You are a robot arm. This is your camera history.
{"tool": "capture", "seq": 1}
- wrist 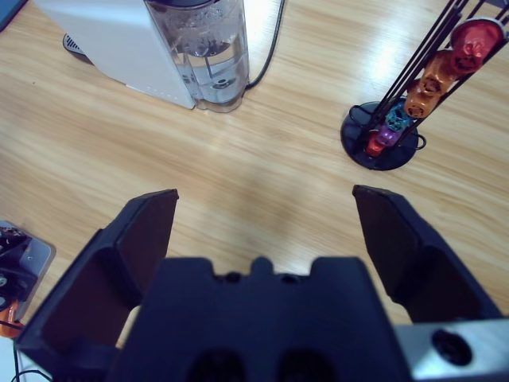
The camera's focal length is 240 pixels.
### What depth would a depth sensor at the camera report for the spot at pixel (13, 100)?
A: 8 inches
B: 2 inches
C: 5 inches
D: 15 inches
D

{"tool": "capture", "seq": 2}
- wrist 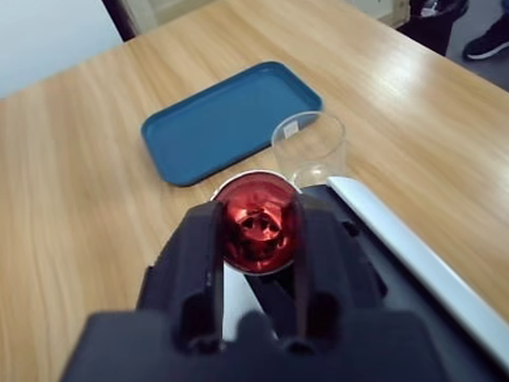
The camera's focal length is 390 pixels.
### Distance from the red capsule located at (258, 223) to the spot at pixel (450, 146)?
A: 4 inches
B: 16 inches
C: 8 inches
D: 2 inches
B

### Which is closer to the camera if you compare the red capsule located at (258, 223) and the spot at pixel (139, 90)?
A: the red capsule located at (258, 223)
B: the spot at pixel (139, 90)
A

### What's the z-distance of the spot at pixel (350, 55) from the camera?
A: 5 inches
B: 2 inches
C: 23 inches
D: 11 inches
C

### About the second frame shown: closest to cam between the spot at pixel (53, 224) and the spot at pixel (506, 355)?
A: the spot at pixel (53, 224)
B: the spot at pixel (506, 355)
B

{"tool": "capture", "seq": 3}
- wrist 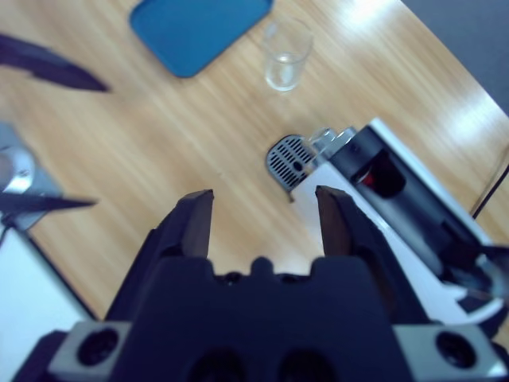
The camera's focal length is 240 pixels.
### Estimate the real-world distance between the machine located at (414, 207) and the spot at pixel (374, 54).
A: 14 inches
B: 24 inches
A

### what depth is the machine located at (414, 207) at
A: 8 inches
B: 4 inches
A

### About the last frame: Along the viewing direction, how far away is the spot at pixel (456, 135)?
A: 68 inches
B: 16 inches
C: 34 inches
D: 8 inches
B

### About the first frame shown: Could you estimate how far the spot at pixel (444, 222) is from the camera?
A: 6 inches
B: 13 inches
B

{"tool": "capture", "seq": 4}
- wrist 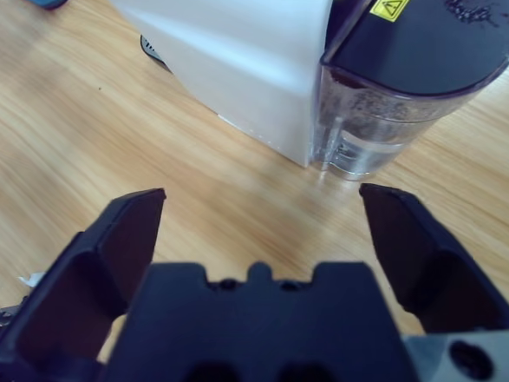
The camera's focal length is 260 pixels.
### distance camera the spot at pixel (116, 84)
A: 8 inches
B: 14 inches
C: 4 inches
B

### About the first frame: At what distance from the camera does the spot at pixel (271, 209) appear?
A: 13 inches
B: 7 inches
A

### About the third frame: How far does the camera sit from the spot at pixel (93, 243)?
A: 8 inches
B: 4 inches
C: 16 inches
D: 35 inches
C

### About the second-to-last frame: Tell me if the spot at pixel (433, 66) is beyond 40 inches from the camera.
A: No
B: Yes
A

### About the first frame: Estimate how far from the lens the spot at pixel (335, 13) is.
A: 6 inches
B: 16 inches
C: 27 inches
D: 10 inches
B

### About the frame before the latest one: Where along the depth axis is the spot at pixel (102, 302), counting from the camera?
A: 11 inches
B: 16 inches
B

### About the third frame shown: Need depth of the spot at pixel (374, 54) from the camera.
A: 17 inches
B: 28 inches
A

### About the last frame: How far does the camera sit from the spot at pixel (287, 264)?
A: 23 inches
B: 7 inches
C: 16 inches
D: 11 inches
D

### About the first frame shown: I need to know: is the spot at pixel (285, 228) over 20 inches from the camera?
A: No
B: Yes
A

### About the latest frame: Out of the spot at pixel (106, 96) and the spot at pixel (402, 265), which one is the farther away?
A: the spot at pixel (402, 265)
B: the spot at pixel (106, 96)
B

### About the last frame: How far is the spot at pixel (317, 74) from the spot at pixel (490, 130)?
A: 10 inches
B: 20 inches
A

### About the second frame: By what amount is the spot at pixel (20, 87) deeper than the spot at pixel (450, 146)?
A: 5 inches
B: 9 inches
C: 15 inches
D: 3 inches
C

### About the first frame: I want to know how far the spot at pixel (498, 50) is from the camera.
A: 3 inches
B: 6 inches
B

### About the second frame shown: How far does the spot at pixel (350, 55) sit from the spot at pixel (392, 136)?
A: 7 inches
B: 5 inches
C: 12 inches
A

